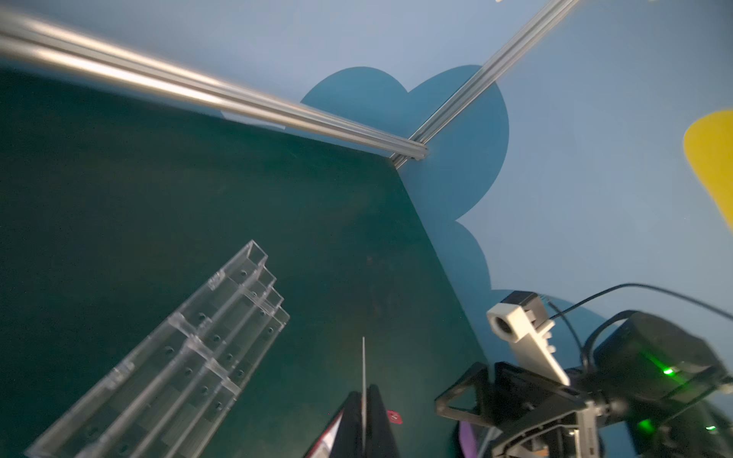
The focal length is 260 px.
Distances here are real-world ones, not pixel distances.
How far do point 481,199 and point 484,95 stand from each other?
0.239m

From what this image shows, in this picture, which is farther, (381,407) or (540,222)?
(540,222)

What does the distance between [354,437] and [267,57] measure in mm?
485

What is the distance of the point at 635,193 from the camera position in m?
0.504

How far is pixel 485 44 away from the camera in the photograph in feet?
1.758

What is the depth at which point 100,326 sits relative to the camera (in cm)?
24.0

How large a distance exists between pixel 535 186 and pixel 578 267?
7.70 inches

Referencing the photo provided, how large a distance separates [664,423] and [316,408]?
1.191 ft

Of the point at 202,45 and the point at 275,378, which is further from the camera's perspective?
the point at 202,45

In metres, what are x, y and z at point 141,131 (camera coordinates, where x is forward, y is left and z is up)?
(0.329, 0.284, 0.133)

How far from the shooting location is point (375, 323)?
469 mm

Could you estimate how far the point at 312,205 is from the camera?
0.477 metres

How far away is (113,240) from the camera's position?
270 millimetres

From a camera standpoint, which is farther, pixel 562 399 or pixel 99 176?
pixel 99 176

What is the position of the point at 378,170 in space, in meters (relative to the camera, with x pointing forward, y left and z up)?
(0.683, -0.042, 0.176)

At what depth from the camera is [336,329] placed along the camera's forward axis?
1.344 ft

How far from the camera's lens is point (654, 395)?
0.237 metres

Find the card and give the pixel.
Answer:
[363,357]
